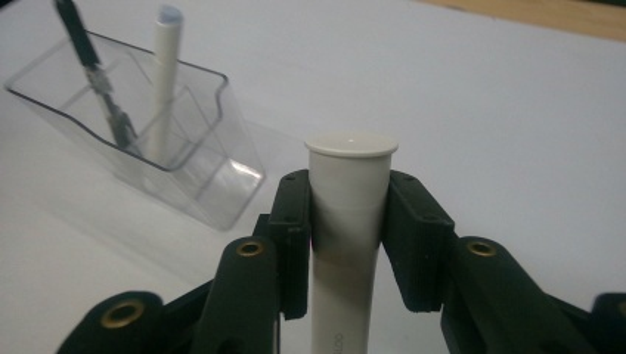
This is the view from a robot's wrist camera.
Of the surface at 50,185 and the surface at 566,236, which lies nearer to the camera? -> the surface at 566,236
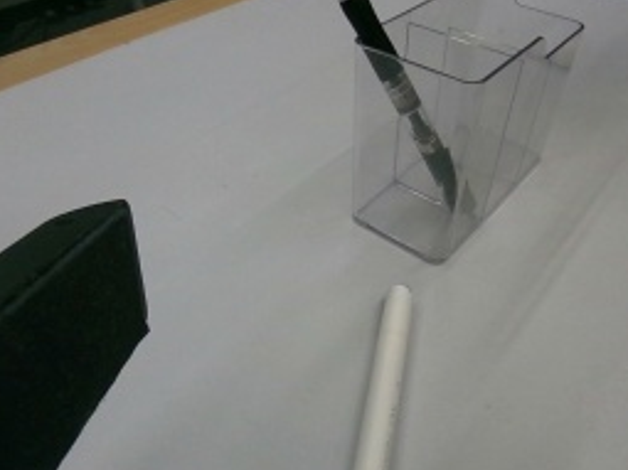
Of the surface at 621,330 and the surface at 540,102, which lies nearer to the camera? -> the surface at 621,330
